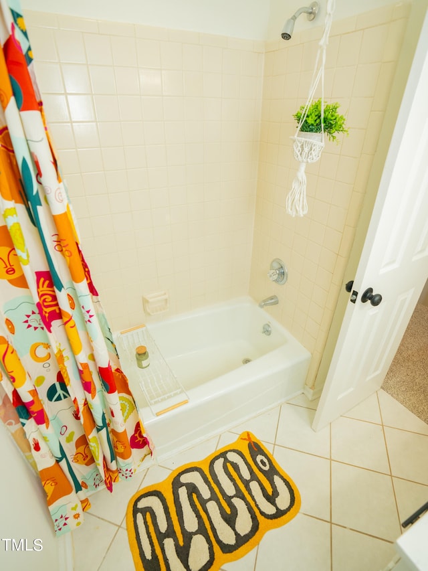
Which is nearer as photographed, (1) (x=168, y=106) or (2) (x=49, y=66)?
(2) (x=49, y=66)

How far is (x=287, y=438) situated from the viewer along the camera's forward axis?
160cm

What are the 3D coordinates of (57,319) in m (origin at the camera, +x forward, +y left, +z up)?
(0.93, 0.49, -0.11)

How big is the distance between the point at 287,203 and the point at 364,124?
1.35 ft

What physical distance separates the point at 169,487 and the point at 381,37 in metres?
2.02

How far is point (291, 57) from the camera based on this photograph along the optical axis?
143 centimetres

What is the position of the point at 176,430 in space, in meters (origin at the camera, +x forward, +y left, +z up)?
(1.47, 0.18, -0.72)

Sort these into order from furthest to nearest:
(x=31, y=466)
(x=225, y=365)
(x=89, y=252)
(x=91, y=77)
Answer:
(x=225, y=365) > (x=89, y=252) > (x=91, y=77) > (x=31, y=466)

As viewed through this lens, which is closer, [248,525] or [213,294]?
[248,525]

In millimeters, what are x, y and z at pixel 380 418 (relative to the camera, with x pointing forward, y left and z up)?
(1704, -959, -764)

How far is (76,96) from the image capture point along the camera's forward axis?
1300 millimetres

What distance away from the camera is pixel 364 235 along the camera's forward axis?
1.28 m

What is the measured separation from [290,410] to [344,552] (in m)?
0.65

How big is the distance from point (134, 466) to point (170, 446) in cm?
20

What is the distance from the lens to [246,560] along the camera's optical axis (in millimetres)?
1176

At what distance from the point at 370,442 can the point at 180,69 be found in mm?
2137

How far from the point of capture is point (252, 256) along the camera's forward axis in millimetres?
2146

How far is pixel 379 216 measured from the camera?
1.02m

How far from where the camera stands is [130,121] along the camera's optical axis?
1.43m

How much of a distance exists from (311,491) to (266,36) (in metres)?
2.29

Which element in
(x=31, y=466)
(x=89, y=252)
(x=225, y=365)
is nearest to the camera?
(x=31, y=466)

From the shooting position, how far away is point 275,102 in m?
1.59

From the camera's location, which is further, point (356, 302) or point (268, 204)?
point (268, 204)
